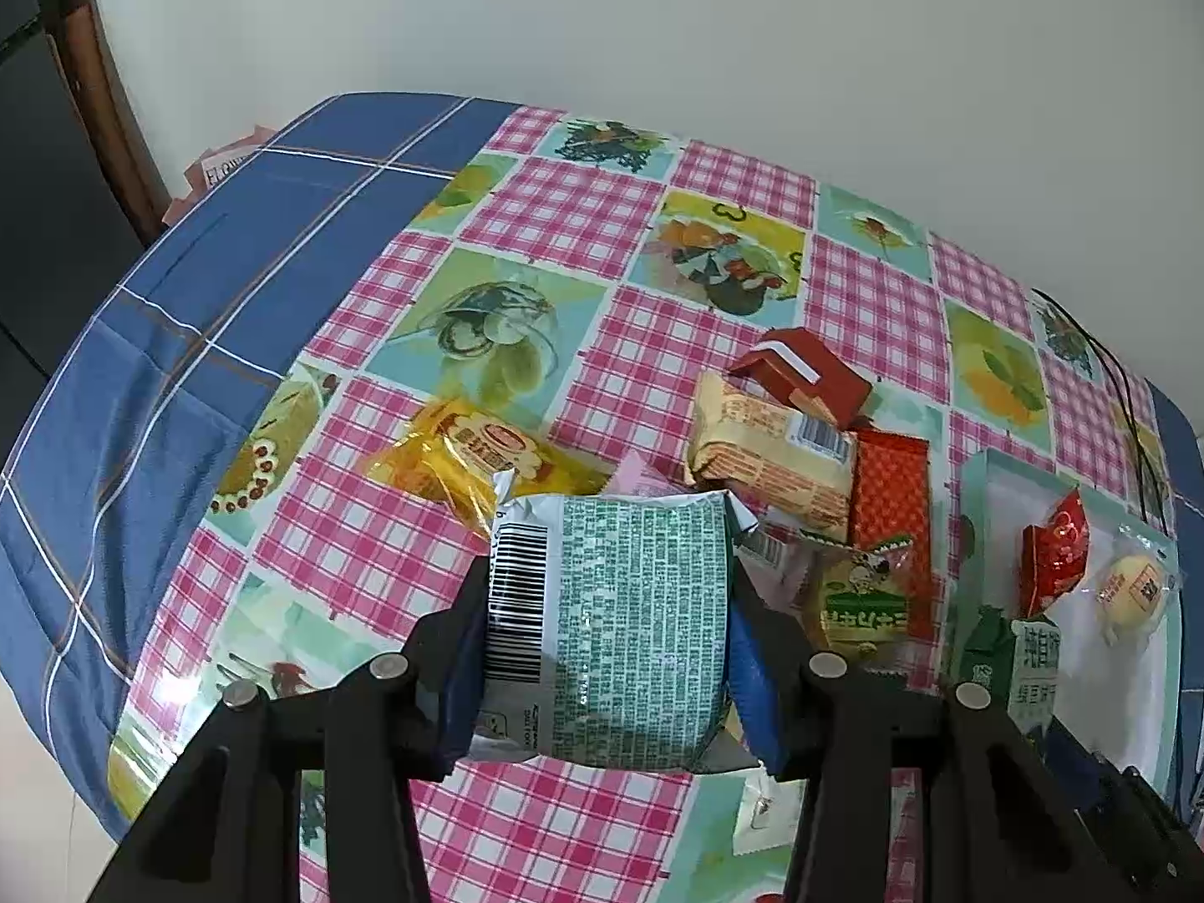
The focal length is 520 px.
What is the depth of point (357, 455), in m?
0.26
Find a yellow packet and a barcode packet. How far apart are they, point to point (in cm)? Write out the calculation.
Yellow packet: at (453, 449), depth ~ 20.9 cm
Barcode packet: at (606, 593), depth ~ 9.9 cm
Difference in the image plane ~ 6.8 cm
Depth difference = 20.9 - 9.9 = 11.0 cm
Distance = sqrt(difference in the image plane**2 + depth difference**2) = sqrt(6.8**2 + 11.0**2) = 12.9 cm
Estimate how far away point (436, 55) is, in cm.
42.5
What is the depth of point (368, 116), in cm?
44.0
